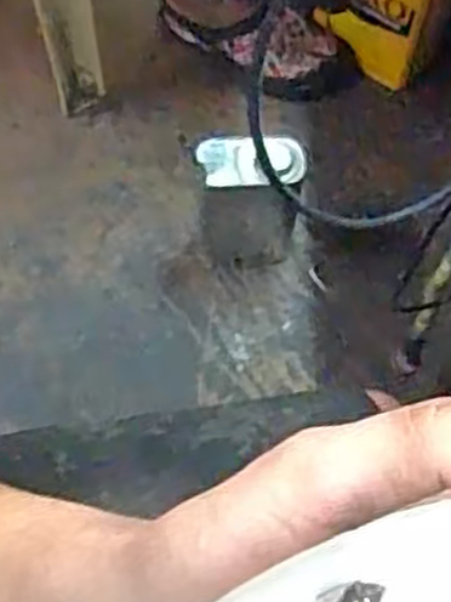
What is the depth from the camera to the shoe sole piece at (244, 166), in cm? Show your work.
Opposite edges: (195, 162), (306, 162)
Real size across the view ~ 11.6 cm
Apparent size = 306 - 195 = 111 px
Focal length ~ 930 px
Depth = focal length * real size / apparent size = 930 * 11.6 / 111 = 97.2 cm
